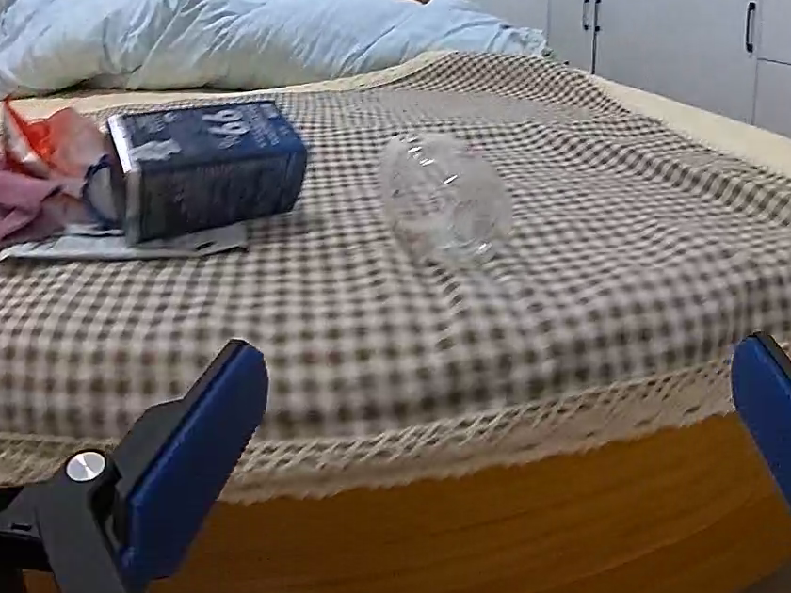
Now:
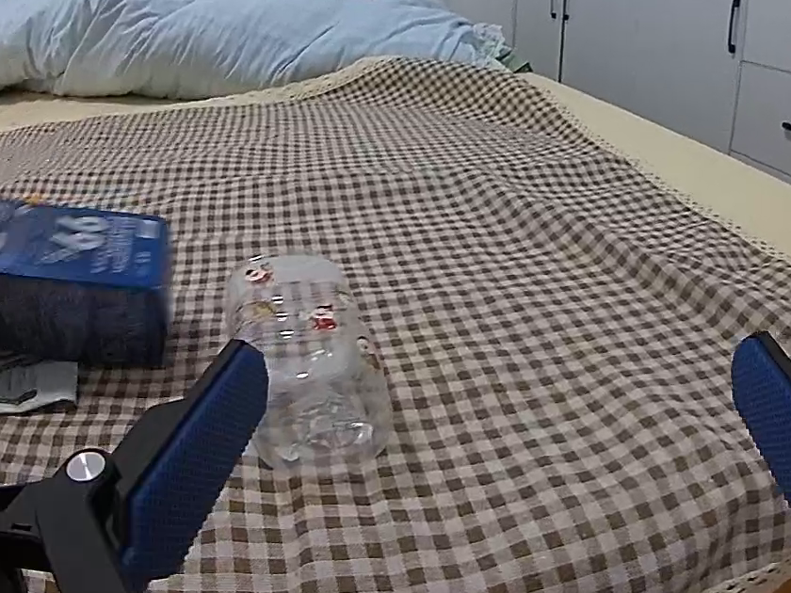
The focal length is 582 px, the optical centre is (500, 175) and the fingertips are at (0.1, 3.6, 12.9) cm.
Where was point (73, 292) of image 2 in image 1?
[248, 161]
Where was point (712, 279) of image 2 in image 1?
[726, 175]
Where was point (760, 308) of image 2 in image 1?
[763, 190]
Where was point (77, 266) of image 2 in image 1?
[246, 146]
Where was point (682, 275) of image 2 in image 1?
[704, 173]
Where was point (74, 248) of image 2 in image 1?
[233, 134]
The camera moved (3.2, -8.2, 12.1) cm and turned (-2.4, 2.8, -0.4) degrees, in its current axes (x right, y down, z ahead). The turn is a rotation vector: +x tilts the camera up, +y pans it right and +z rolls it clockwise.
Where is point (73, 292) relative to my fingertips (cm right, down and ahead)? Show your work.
Same point in image 1: (248, 161)
Lens distortion: too large to triangulate
Depth: about 22.0 cm
Right of the camera: about -20.5 cm
Down from the camera: about 5.6 cm
Offset = (right, down, depth) - fingertips = (-20.5, 5.6, 22.0) - (0.1, 3.6, 12.9) = (-20.6, 2.0, 9.1) cm
Between the fingers? no
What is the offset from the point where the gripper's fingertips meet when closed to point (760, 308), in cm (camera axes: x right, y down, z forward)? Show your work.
Same point in image 1: (763, 190)
Lens distortion: too large to triangulate
Depth: about 30.6 cm
Right of the camera: about 15.0 cm
Down from the camera: about 7.7 cm
Offset = (right, down, depth) - fingertips = (15.0, 7.7, 30.6) - (0.1, 3.6, 12.9) = (14.9, 4.1, 17.7) cm
Between the fingers? no
